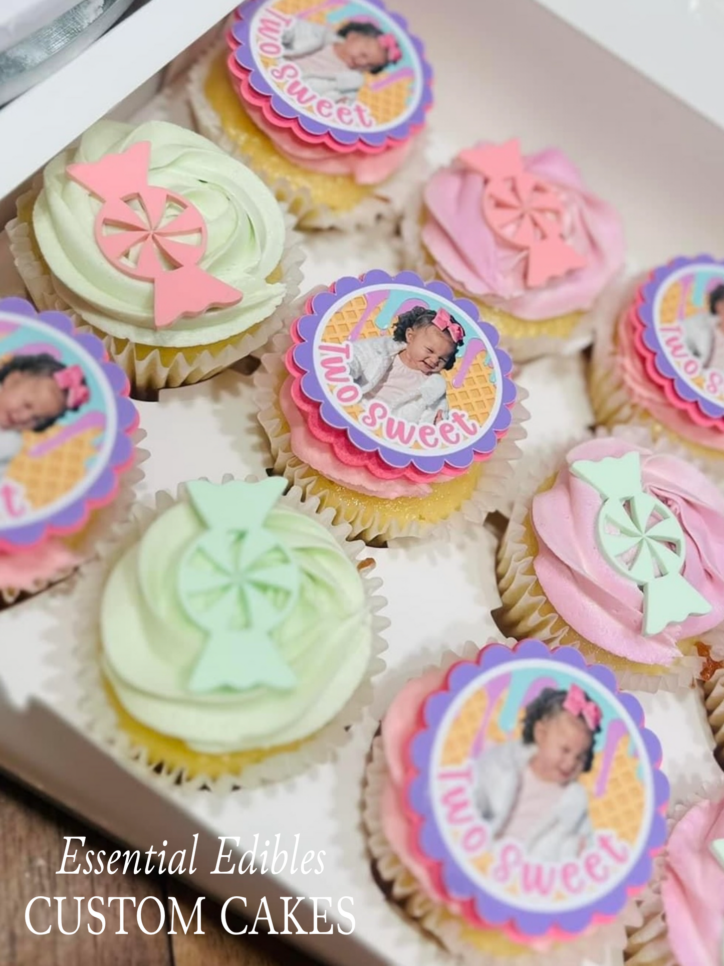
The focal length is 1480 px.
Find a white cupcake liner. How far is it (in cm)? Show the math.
Pixel: (107, 715)
Edge pixels: (75, 648), (371, 680)
Span in the image = √((371 - 75)² + (680 - 648)²) = 298 px
Real span ≈ 7.0 cm
Distance = focal length × real span / span in the image = 1480 × 7.0 / 298 = 34.8 cm
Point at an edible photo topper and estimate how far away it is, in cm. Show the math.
Pixel: (537, 791)
Edge pixels: (502, 646), (568, 930)
Span in the image = √((568 - 502)² + (930 - 646)²) = 292 px
Real span ≈ 6.7 cm
Distance = focal length × real span / span in the image = 1480 × 6.7 / 292 = 34.0 cm
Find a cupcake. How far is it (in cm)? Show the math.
Pixel: (229, 635)
Edge pixels: (145, 765), (313, 507)
Span in the image = √((313 - 145)² + (765 - 507)²) = 308 px
Real span ≈ 7.0 cm
Distance = focal length × real span / span in the image = 1480 × 7.0 / 308 = 33.6 cm
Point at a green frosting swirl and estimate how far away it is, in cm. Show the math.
Pixel: (180, 642)
Edge pixels: (102, 636), (371, 640)
Span in the image = √((371 - 102)² + (640 - 636)²) = 269 px
Real span ≈ 6.1 cm
Distance = focal length × real span / span in the image = 1480 × 6.1 / 269 = 33.6 cm
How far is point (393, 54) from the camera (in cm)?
44.1
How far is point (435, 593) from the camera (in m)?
0.393
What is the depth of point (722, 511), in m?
0.400
